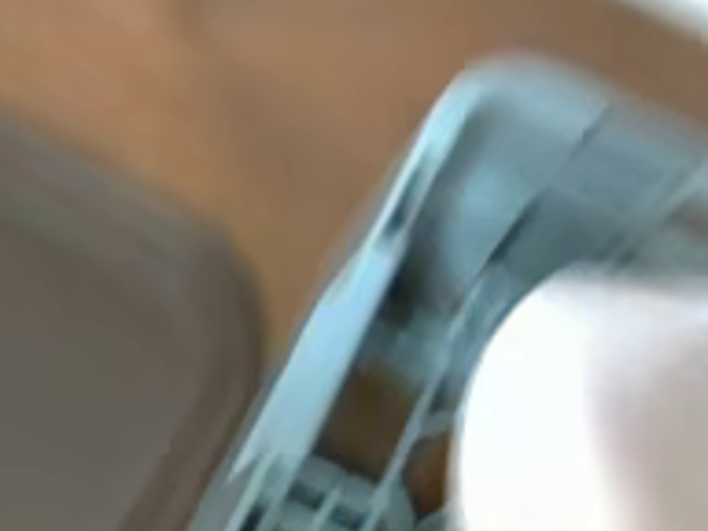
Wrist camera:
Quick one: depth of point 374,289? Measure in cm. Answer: Approx. 30.5 cm
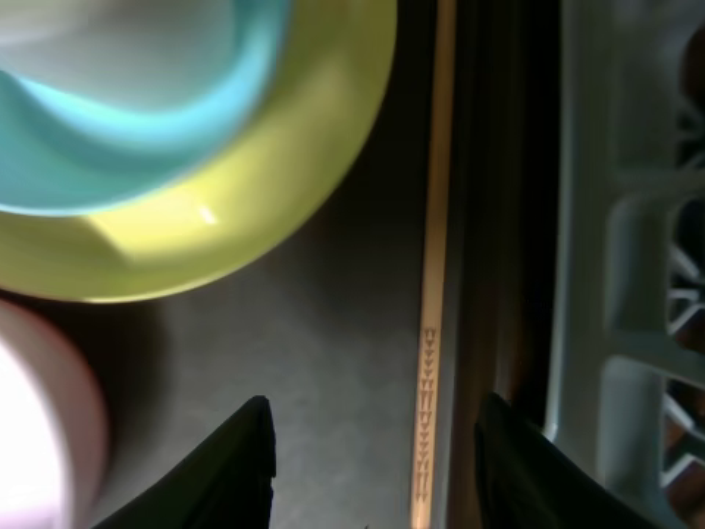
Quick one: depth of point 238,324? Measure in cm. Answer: Approx. 17.2 cm
